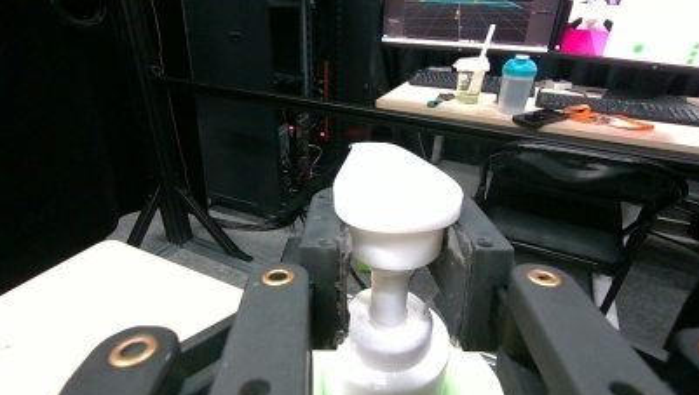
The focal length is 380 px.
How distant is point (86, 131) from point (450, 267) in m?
1.66

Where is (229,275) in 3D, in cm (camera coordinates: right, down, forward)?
(-49.1, 32.1, 155.8)

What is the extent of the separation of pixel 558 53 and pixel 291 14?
1.30 m

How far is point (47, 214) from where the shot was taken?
1.33 meters

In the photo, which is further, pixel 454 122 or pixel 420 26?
pixel 420 26

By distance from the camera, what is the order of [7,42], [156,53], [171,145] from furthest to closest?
[171,145]
[156,53]
[7,42]

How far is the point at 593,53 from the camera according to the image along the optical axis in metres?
1.21

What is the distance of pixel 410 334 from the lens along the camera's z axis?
0.10 meters

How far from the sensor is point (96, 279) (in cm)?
61.2

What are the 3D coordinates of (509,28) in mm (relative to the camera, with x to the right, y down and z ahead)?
(558, -589, 1298)

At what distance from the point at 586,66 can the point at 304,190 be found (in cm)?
135.3

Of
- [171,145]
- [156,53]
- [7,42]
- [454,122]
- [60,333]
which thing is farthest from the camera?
[171,145]

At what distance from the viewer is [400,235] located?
8.5 centimetres

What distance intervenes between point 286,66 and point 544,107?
4.618 feet

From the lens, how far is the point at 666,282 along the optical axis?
5.041ft

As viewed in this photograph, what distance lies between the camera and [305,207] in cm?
201.7

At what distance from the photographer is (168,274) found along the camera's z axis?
62.5cm

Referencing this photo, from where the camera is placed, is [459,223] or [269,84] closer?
[459,223]

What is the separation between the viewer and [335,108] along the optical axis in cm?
108.4

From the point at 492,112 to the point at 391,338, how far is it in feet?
3.66

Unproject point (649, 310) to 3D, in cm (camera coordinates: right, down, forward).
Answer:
(112.9, 42.7, 140.1)

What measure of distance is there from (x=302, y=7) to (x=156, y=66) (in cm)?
85.3

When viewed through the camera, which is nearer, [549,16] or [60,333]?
[60,333]
